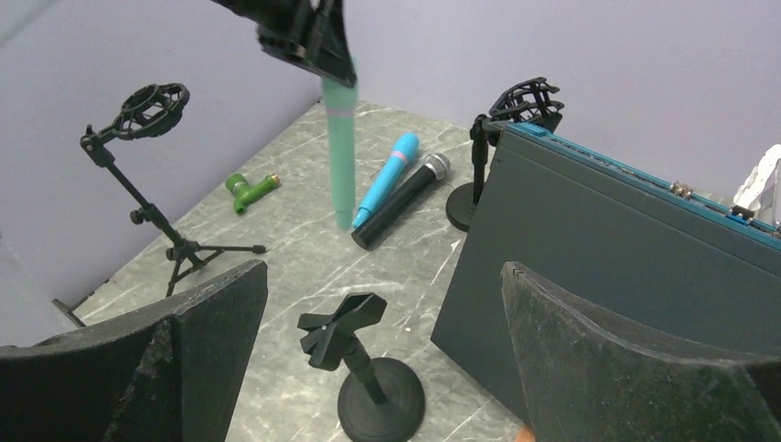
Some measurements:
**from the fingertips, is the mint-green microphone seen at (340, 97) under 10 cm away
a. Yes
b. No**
b. No

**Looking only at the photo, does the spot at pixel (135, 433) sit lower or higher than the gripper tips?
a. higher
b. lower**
b. lower

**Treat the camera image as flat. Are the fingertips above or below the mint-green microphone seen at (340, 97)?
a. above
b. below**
b. below

